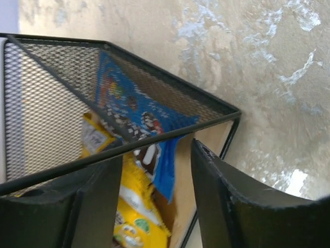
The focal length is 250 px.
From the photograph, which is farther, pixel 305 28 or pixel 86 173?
pixel 305 28

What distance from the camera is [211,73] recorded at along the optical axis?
0.182m

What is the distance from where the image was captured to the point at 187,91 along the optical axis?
0.187 metres

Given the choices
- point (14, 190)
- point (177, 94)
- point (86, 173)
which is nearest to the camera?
point (14, 190)

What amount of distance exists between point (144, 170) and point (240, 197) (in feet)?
0.415

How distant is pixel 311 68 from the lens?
14.0 cm

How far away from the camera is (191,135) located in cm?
18.4

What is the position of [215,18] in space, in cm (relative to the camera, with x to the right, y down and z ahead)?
(3.5, -7.3, 17.2)

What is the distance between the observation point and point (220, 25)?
17.0 centimetres

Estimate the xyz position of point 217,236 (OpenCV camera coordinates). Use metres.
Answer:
(0.018, 0.038, 0.086)

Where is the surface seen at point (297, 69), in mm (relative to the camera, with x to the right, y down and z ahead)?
(76, -31, 145)

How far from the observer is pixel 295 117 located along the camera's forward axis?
150 mm

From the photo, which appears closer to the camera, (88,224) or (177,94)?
(88,224)

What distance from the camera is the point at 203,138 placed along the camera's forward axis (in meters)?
0.177

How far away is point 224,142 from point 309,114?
5.6 cm

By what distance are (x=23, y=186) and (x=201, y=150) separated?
0.081 meters

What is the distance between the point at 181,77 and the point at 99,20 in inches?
4.82

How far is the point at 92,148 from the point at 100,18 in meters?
0.135

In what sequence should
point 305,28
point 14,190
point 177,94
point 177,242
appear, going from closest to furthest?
point 14,190 → point 305,28 → point 177,94 → point 177,242

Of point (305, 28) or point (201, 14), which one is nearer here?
point (305, 28)

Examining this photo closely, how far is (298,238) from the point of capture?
0.043 m

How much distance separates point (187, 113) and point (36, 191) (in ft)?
0.351

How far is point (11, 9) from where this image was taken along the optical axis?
1.263 ft
